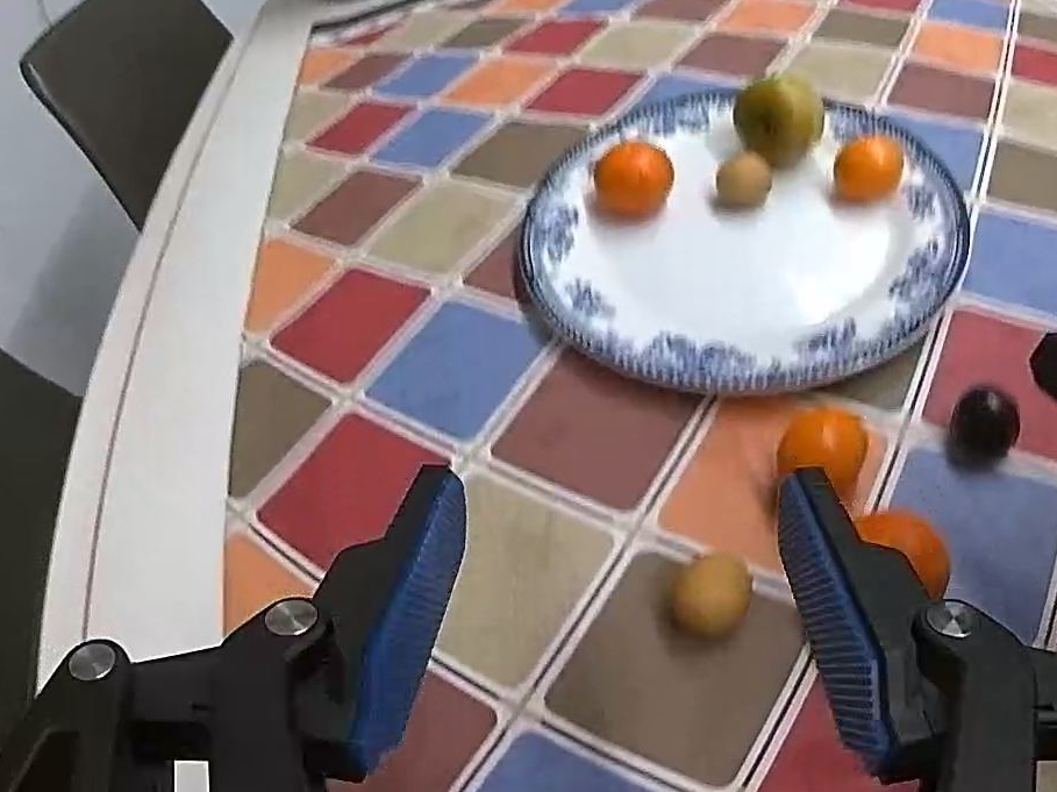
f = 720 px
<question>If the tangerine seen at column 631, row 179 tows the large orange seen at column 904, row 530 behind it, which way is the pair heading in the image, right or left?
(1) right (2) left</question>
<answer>2</answer>
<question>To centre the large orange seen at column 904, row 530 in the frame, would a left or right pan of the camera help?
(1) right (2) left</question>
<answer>1</answer>
